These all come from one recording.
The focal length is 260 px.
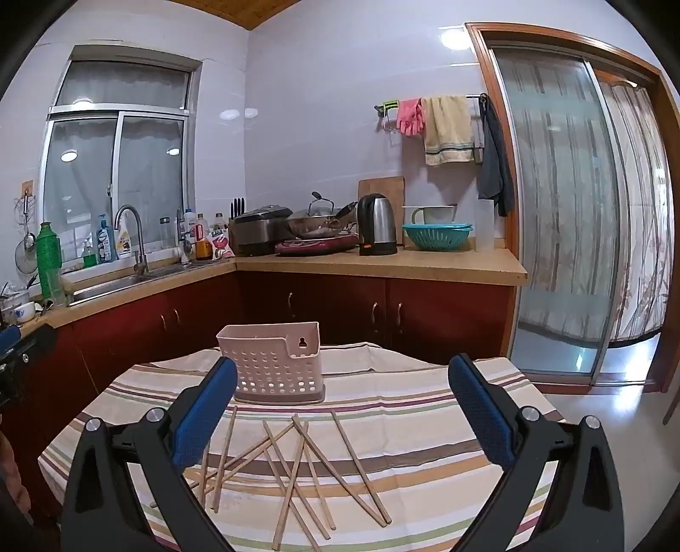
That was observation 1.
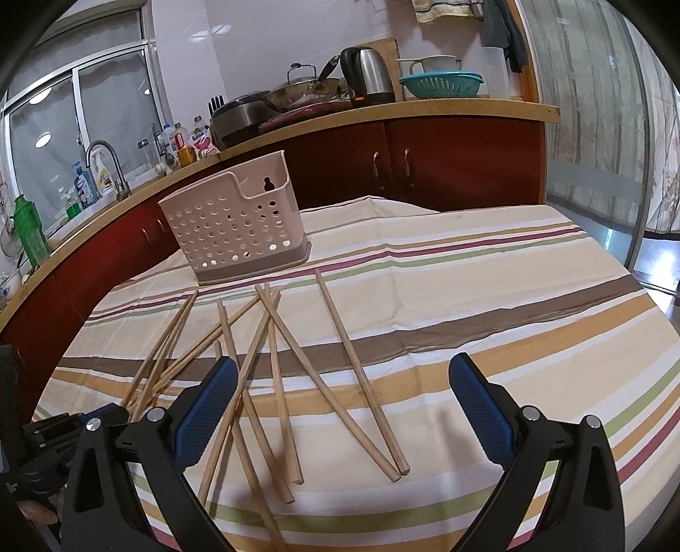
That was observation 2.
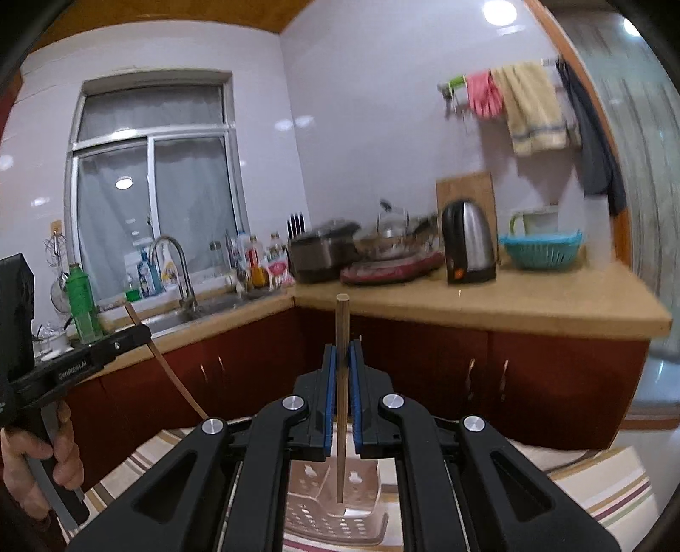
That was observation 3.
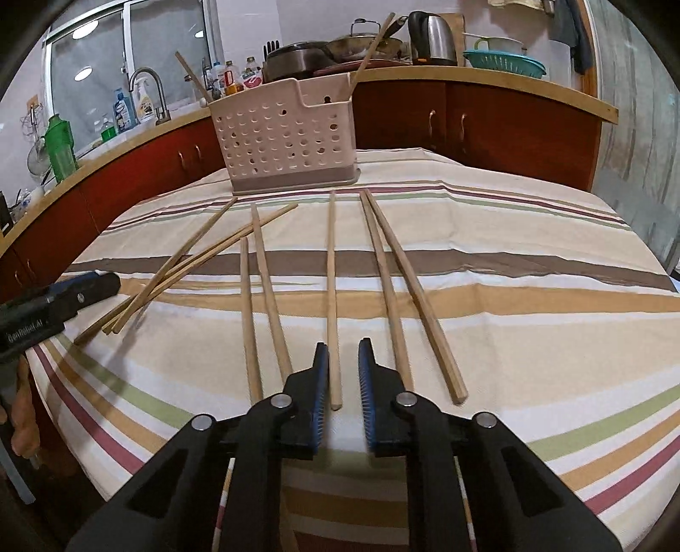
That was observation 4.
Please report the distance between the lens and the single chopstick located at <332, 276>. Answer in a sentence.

Its depth is about 0.18 meters.

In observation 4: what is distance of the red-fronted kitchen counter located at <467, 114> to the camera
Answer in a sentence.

I'd say 0.46 meters.

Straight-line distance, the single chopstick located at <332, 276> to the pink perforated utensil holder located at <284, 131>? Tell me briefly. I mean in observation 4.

Roughly 0.21 meters.

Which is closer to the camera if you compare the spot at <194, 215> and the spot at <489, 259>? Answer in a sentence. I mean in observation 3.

The nearer one is the spot at <489, 259>.

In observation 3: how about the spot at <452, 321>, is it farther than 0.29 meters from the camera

Yes

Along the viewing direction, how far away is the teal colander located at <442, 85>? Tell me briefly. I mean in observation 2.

0.60 meters from the camera.

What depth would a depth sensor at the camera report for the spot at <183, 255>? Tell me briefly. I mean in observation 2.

Somewhere near 0.54 meters.

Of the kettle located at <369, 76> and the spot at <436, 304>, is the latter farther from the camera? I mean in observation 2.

No

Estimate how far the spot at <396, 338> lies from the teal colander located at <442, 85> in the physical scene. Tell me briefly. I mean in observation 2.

About 0.83 meters.

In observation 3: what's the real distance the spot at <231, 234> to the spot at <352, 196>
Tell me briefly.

~0.79 meters

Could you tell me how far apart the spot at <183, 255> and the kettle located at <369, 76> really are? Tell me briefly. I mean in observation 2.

0.73 meters or so.

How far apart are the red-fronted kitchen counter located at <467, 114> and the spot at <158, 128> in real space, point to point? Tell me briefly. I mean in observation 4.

Around 0.89 meters, point to point.

